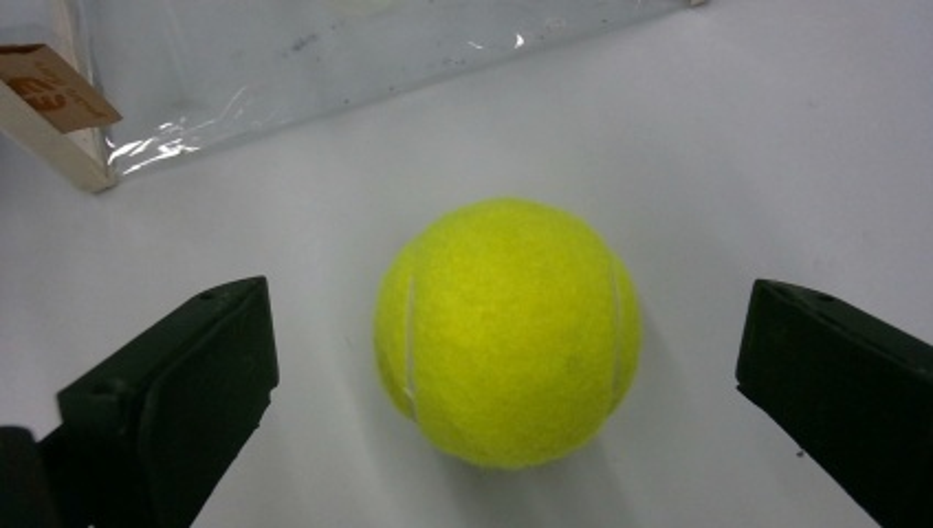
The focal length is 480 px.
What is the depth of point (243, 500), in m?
0.144
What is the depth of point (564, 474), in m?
0.144
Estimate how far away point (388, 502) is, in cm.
14.3
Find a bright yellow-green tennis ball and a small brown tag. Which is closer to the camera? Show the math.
Bright yellow-green tennis ball: pixel (507, 331), depth: about 9.3 cm
Small brown tag: pixel (56, 86), depth: about 13.4 cm
Depths: 9.3 < 13.4
Closer: bright yellow-green tennis ball
